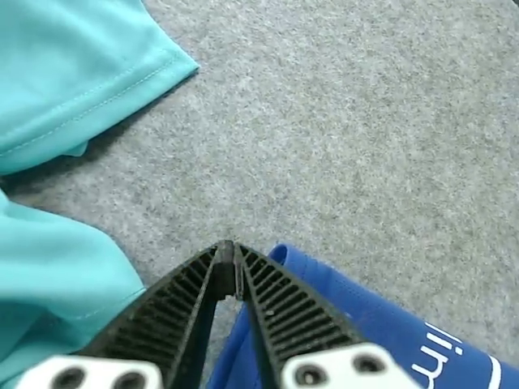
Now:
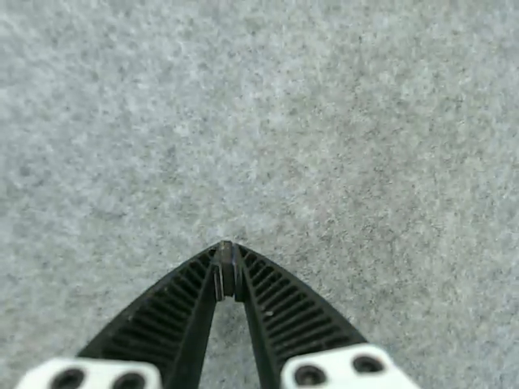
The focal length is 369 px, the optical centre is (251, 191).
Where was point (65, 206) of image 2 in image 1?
[301, 211]
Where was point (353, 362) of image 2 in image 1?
on the gripper
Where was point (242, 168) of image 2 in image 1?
[401, 185]
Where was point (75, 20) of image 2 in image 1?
[294, 103]
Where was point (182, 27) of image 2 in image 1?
[350, 103]
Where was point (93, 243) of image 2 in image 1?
[321, 237]
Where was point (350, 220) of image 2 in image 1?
[480, 219]
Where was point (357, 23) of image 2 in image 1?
[445, 96]
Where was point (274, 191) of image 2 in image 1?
[425, 200]
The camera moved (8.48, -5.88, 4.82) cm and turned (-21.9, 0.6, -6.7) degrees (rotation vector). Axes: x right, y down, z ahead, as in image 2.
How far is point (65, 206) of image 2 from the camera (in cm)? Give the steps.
In image 1: (301, 211)
Lens distortion: small
Without the rotation = (301, 211) rotated by (21.9, -0.6, 6.7) degrees = (305, 72)
Disparity in x = 305 - 65 = 240 px
Pixels from centre = 305 - 251 = 54 px
Depth = (focal length * move right - pixels from centre * move ahead) / disparity = (369 * 8.48 - 54 * 4.82) / 240 = (3129.12 - 260.28) / 240 = 2868.84 / 240 = 12.0 cm
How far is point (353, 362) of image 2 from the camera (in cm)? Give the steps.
In image 1: it moves with the camera, so can't triangulate
Estimated depth ~ 7.5 cm
